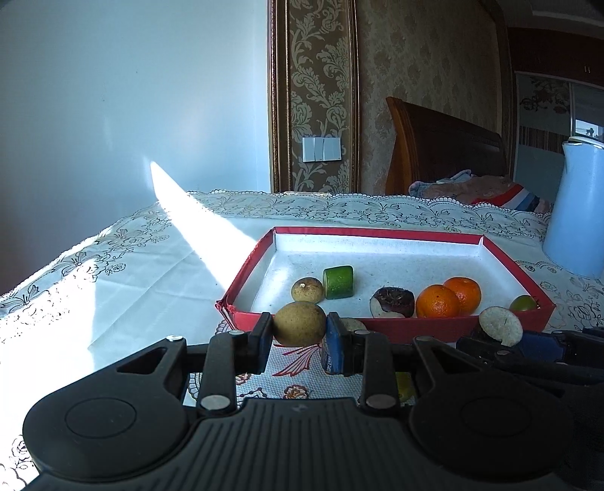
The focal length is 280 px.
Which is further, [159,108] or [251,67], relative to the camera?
[251,67]

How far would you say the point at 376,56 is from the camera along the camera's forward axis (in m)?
1.036

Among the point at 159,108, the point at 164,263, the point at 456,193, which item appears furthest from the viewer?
the point at 456,193

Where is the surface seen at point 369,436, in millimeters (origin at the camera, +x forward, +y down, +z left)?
(48, 38, -15)

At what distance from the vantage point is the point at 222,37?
2.317ft

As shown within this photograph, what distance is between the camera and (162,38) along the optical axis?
616 mm

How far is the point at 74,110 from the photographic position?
1.845ft

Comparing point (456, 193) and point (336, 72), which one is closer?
point (336, 72)

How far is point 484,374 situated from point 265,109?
0.926 m

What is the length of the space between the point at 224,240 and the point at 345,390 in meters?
0.314

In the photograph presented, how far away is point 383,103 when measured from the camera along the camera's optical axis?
1.147 metres

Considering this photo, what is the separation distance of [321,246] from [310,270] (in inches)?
2.18

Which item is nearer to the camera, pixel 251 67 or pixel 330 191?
pixel 251 67

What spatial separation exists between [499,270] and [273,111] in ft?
2.588

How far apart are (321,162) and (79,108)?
2.843ft

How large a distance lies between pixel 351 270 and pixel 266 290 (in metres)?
0.093

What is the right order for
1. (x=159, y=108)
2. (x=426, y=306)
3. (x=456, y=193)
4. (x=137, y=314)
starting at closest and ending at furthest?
(x=426, y=306) < (x=137, y=314) < (x=159, y=108) < (x=456, y=193)

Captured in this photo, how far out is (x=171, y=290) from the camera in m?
0.297

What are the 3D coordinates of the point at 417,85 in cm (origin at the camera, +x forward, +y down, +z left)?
(124.3, -90.2, -64.7)

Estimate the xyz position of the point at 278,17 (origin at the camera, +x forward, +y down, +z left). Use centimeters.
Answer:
(70.3, -78.1, 6.8)

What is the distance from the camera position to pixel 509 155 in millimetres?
2329

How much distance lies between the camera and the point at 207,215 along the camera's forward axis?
557 millimetres

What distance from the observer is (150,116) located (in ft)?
2.317
